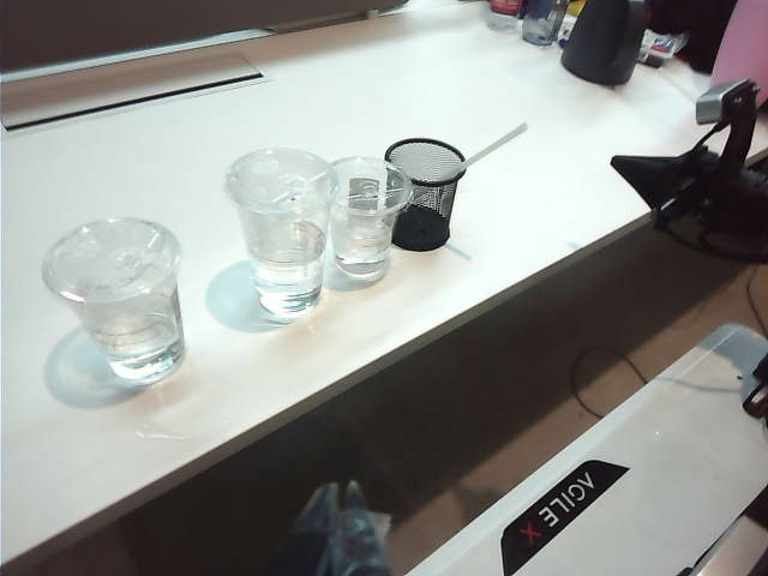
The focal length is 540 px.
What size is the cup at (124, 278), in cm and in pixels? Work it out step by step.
Physical size ≈ 13.6 cm
Edge pixels: (84, 226), (182, 354)
Size in the image = √((182 - 84)² + (354 - 226)²) = 161 px
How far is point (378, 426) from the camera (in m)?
1.289
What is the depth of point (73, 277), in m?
0.401
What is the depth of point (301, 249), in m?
0.486
